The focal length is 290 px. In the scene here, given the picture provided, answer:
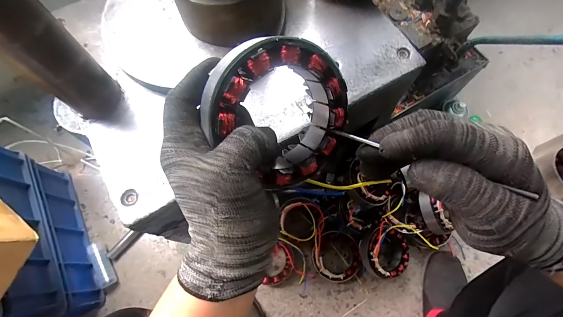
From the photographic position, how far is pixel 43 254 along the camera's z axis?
1.999 feet

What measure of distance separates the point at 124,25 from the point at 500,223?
0.50 m

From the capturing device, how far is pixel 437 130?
19.4cm

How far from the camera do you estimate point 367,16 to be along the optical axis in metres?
0.44

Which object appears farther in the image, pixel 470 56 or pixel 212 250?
pixel 470 56

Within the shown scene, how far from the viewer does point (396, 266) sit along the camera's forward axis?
0.66 meters

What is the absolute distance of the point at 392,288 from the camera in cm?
72.2

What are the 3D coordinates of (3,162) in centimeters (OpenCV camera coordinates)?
(-60.6, 0.8, 62.3)

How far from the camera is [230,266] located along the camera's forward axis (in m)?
0.19

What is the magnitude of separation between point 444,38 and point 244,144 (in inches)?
20.82

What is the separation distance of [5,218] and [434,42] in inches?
31.16

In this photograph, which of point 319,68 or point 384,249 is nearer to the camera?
point 319,68

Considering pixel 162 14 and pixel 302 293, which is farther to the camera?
pixel 302 293

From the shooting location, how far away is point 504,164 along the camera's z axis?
0.18 metres

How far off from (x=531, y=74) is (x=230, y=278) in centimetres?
115.9

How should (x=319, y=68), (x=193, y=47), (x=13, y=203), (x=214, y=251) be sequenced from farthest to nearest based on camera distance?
1. (x=13, y=203)
2. (x=193, y=47)
3. (x=319, y=68)
4. (x=214, y=251)

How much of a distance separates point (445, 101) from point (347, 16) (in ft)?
1.36

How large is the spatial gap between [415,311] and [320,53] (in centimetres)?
72.3

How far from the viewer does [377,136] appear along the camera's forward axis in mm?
231

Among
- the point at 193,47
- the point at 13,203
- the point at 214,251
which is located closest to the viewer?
the point at 214,251

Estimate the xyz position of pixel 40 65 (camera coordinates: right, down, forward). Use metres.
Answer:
(-0.253, -0.097, 0.300)

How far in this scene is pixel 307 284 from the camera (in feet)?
2.35

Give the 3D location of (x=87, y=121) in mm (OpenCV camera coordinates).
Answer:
(-266, -51, 392)
